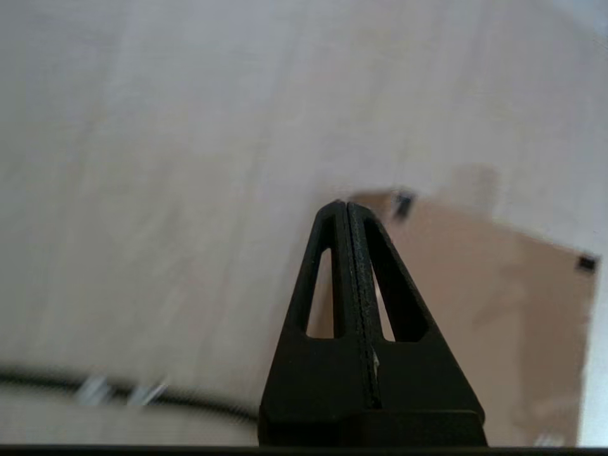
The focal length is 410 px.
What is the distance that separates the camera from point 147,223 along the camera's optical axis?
0.513 meters

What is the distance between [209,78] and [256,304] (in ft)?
0.981

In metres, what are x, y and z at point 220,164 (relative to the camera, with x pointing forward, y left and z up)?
(0.534, 0.108, 0.082)

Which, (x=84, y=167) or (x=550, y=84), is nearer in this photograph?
(x=84, y=167)

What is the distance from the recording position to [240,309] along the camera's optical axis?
54.5 cm

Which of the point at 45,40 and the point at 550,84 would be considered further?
the point at 550,84

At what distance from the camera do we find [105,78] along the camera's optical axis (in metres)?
0.496

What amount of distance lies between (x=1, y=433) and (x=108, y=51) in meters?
0.463

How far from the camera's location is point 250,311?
1.801ft

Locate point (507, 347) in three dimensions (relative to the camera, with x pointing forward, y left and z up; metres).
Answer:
(0.505, -0.252, -0.148)

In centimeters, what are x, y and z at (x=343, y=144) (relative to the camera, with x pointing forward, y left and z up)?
(57.8, -5.4, 11.6)

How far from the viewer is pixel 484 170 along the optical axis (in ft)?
2.119

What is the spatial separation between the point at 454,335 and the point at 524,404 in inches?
5.28

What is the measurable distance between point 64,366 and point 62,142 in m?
0.265

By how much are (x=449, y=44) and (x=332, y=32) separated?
0.617 ft

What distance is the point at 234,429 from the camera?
0.545m

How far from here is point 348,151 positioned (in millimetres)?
581

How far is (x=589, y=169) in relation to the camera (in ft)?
2.327

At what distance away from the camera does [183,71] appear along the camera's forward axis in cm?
52.0

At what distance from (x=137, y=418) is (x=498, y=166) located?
63.1cm
